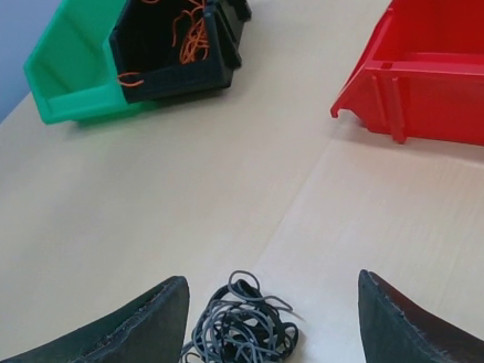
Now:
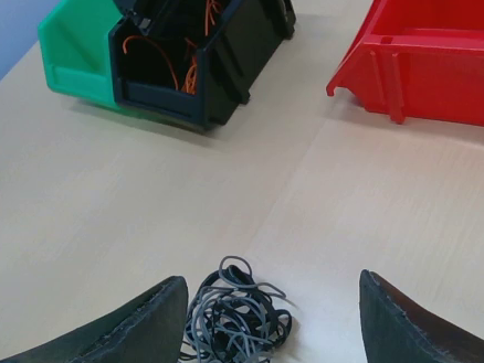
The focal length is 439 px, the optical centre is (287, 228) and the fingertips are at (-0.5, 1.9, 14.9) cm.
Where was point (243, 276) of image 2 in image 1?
[251, 290]
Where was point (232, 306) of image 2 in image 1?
[240, 319]
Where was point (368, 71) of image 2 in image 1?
[370, 94]
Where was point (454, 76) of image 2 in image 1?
[452, 99]
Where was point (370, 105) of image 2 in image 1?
[373, 126]
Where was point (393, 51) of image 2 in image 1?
[394, 75]
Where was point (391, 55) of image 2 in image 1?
[392, 80]
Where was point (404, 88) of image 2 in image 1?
[405, 110]
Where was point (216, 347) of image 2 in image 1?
[225, 357]
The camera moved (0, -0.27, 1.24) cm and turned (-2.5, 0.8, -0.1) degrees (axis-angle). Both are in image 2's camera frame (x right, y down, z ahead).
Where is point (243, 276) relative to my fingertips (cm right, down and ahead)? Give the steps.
Same point in image 1: (251, 290)
Lens distortion: small
Without the rotation = (251, 290) rotated by (2.5, -0.8, 0.1) degrees = (245, 271)
Disparity in y = 271 − 276 = -5 px, too small to triangulate
Depth by eye ≈ 30.3 cm
Right of the camera = (x − centre x) × depth / focal length = (243 − 287) × 30.3 / 439 = -3.0 cm
Down from the camera = (y − centre y) × depth / focal length = (276 − 228) × 30.3 / 439 = 3.3 cm
From the fingertips = (right, down, depth) − fingertips = (-3.0, 3.3, 30.3) − (-0.5, 1.9, 14.9) = (-2.5, 1.4, 15.4) cm
Would the fingertips close on that exact spot? no
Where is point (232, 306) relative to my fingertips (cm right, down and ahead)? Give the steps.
Same point in image 1: (240, 319)
Lens distortion: small
Without the rotation = (240, 319) rotated by (2.5, -0.8, 0.1) degrees = (234, 299)
Disparity in y = 299 − 306 = -7 px, too small to triangulate
Depth by eye ≈ 27.3 cm
Right of the camera = (x − centre x) × depth / focal length = (232 − 287) × 27.3 / 439 = -3.4 cm
Down from the camera = (y − centre y) × depth / focal length = (306 − 228) × 27.3 / 439 = 4.9 cm
From the fingertips = (right, down, depth) − fingertips = (-3.4, 4.9, 27.3) − (-0.5, 1.9, 14.9) = (-2.9, 3.0, 12.4) cm
Would the fingertips close on that exact spot? no
